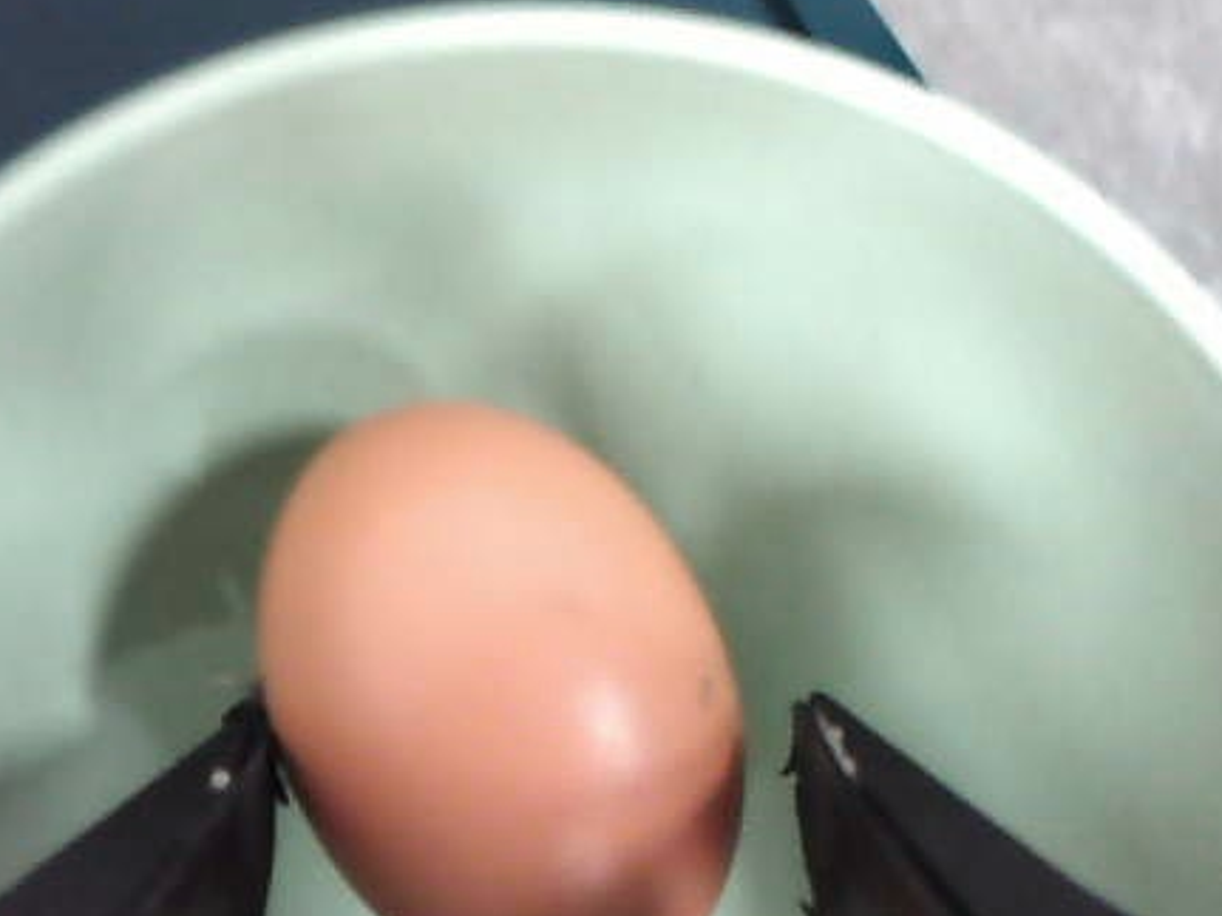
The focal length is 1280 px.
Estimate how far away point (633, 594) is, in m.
0.11
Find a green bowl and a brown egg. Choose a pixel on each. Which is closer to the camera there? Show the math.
Green bowl: at (985, 489), depth ≈ 13.0 cm
Brown egg: at (500, 687), depth ≈ 10.2 cm
Depths: 10.2 < 13.0
Closer to the camera: brown egg
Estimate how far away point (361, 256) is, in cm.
12.6
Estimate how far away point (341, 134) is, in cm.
11.4
